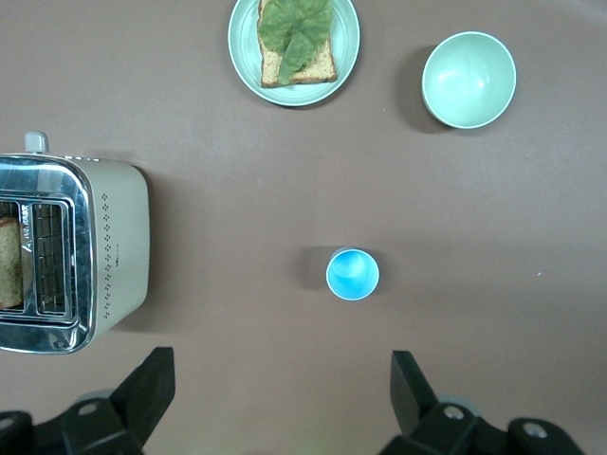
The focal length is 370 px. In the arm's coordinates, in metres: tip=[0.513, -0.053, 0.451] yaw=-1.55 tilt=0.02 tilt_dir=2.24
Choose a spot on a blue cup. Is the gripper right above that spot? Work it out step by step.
Blue cup: at (353, 270)
Spot straight below the gripper: (304, 241)
Error right in the picture ≈ 0.079 m
Error up in the picture ≈ -0.047 m
Picture right, in the arm's axes = (cos(yaw), sin(yaw)) = (cos(-1.55), sin(-1.55)) = (0.021, -1.000)
Picture up, in the arm's axes = (-sin(yaw), cos(yaw)) = (1.000, 0.021)
Move = error right × picture right + error up × picture up = 0.079 × (0.021, -1.000) + (-0.047) × (1.000, 0.021) = (-0.045, -0.080) m
Goal = tip + move = (0.513, -0.053) + (-0.045, -0.080) = (0.468, -0.133) m
Length of the move = √((-0.045)² + (-0.080)²) = 0.092 m
Lined up (within 0.02 m)? 0.092 ≥ 0.02, so no
